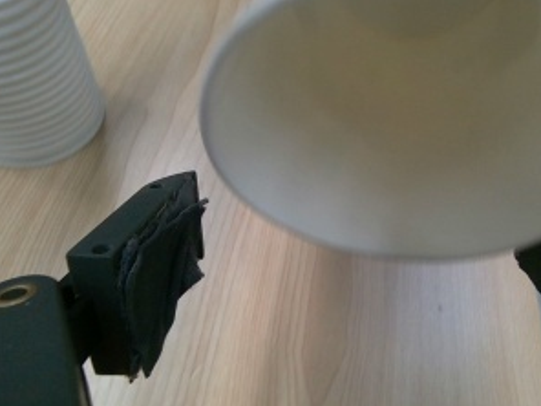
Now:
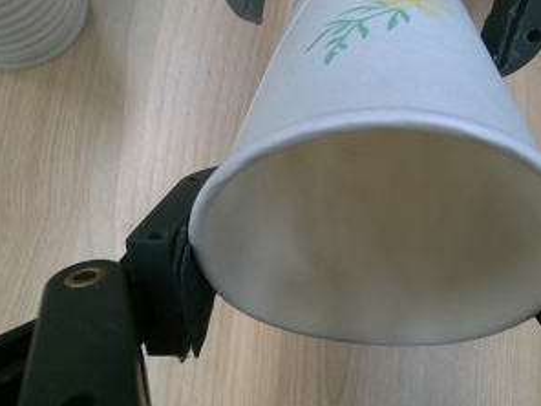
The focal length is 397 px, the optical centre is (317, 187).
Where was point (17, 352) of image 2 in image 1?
on the gripper
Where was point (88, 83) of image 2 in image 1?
[85, 184]
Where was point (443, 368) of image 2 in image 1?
out of view
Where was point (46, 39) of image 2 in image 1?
[57, 143]
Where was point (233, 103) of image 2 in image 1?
[219, 212]
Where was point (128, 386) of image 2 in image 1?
on the gripper
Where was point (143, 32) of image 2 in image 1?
[146, 145]
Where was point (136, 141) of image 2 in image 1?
hidden
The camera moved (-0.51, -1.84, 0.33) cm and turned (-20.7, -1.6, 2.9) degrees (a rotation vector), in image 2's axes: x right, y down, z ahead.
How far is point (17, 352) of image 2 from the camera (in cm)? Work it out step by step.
Same point in image 1: it moves with the camera, so can't triangulate
Depth ~ 6.3 cm
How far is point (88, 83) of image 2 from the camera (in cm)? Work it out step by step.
Same point in image 1: (85, 184)
Lens distortion: small
Corrected for the turn = (85, 184) rotated by (20.7, 1.6, -2.9) degrees = (82, 48)
Parallax in y = 48 - 83 = -35 px
Pixels from centre = 48 - 187 = -139 px
Depth = (focal length * move down - pixels from centre * move ahead) / parallax = (397 * (-1.84) - (-139) * 0.33) / (-35) = (-730.48 - (-45.87)) / (-35) = -684.61 / (-35) = 19.6 cm
